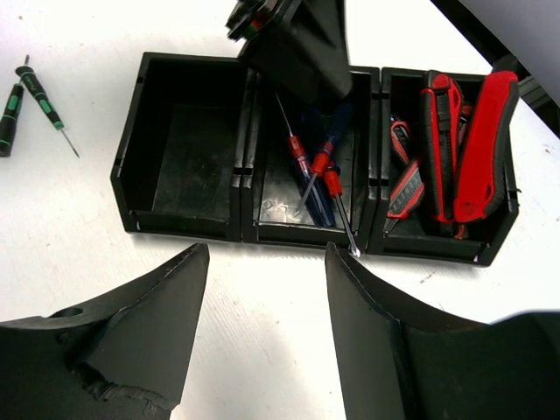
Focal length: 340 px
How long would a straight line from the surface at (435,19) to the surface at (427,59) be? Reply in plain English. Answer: approx 6.5 cm
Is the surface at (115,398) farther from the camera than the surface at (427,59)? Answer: Nope.
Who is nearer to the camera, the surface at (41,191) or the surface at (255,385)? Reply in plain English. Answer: The surface at (255,385) is closer to the camera.
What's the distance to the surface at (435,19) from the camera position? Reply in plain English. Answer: Roughly 44.6 cm from the viewpoint.
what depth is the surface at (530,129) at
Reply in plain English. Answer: Approximately 40.0 cm.
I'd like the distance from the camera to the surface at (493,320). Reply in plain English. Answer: It's 34.1 cm away.
